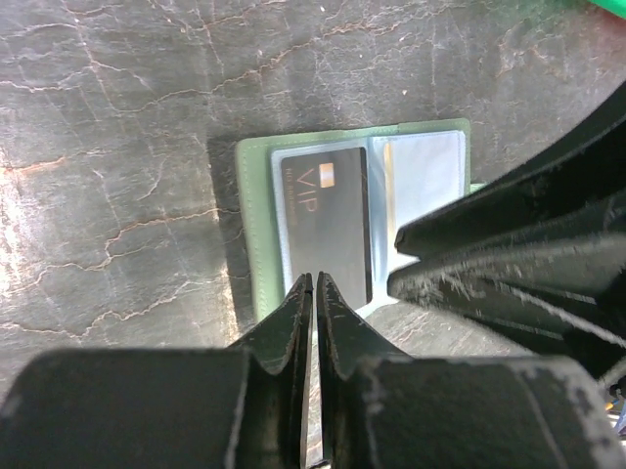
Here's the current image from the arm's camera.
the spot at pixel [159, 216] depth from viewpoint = 6 in
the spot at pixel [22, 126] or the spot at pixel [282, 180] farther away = the spot at pixel [282, 180]
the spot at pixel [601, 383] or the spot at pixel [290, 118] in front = the spot at pixel [601, 383]
